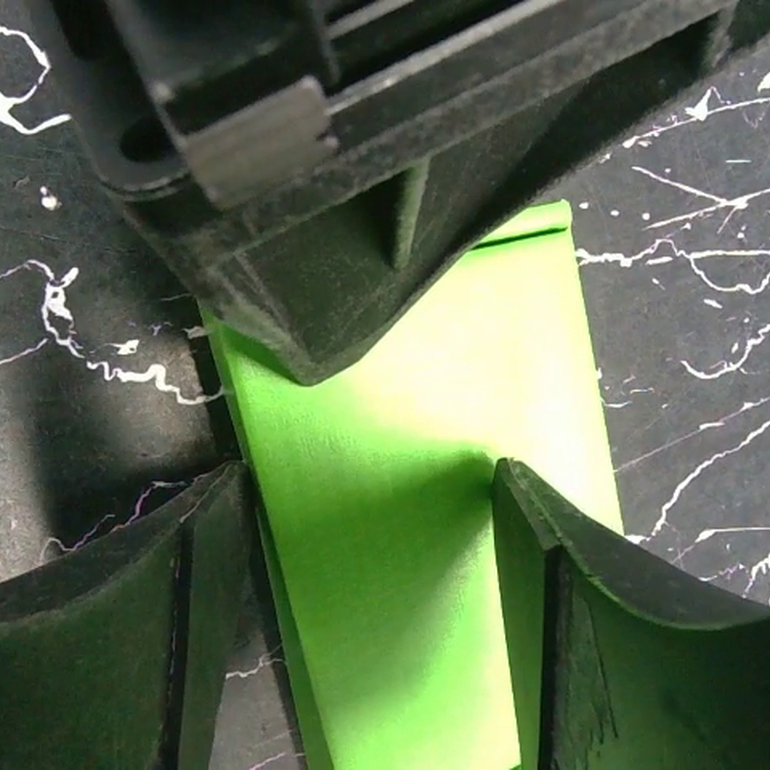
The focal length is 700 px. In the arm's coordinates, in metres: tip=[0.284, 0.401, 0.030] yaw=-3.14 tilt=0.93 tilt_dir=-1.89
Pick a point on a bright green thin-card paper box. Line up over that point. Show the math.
Bright green thin-card paper box: at (374, 448)
Spot straight below the gripper: (370, 474)
Gap right in the picture ≈ -0.003 m
Gap up in the picture ≈ 0.007 m
Picture right, in the arm's axes = (cos(yaw), sin(yaw)) = (cos(-3.14), sin(-3.14)) = (-1.000, -0.002)
Picture up, in the arm's axes = (-sin(yaw), cos(yaw)) = (0.002, -1.000)
Move = gap right * picture right + gap up * picture up = -0.003 * (-1.000, -0.002) + 0.007 * (0.002, -1.000) = (0.003, -0.007) m
Goal = tip + move = (0.284, 0.401) + (0.003, -0.007) = (0.287, 0.394) m
Length of the move = sqrt(0.003^2 + (-0.007)^2) = 0.008 m
Already lined up (within 0.02 m)? 0.008 < 0.02, so yes
